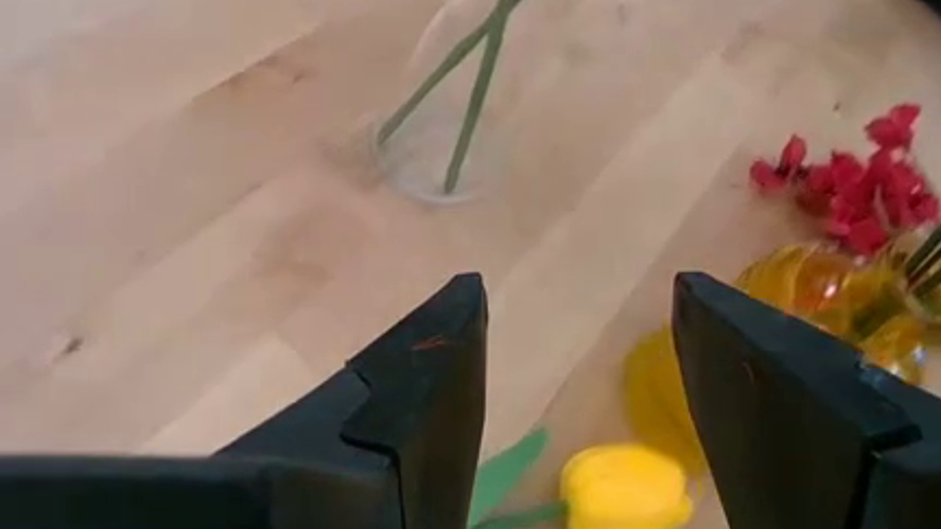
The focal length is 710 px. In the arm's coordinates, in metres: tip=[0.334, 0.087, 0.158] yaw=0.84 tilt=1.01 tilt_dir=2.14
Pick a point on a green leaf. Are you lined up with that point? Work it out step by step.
Green leaf: at (502, 469)
Spot straight below the gripper: (352, 506)
Gap right in the image ≈ 0.045 m
Gap up in the image ≈ 0.012 m
Image right, in the arm's axes = (cos(yaw), sin(yaw)) = (cos(0.84), sin(0.84)) = (0.667, 0.745)
Image up, in the arm's axes = (-sin(yaw), cos(yaw)) = (-0.745, 0.667)
Move = gap right · image right + gap up · image up = 0.045 · (0.667, 0.745) + 0.012 · (-0.745, 0.667) = (0.021, 0.042) m
New position = tip + move = (0.334, 0.087) + (0.021, 0.042) = (0.355, 0.129) m
Distance to move = √(0.021² + 0.042²) = 0.047 m
Lined up (within 0.02 m)? 0.047 ≥ 0.02, so no
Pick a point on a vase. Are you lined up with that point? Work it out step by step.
Vase: at (441, 142)
Spot straight below the gripper: (352, 506)
Gap right in the image ≈ 0.018 m
Gap up in the image ≈ 0.152 m
Image right, in the arm's axes = (cos(yaw), sin(yaw)) = (cos(0.84), sin(0.84)) = (0.667, 0.745)
Image up, in the arm's axes = (-sin(yaw), cos(yaw)) = (-0.745, 0.667)
Move = gap right · image right + gap up · image up = 0.018 · (0.667, 0.745) + 0.152 · (-0.745, 0.667) = (-0.101, 0.115) m
New position = tip + move = (0.334, 0.087) + (-0.101, 0.115) = (0.233, 0.202) m
Distance to move = √((-0.101)² + 0.115²) = 0.153 m
Lined up (within 0.02 m)? 0.153 ≥ 0.02, so no
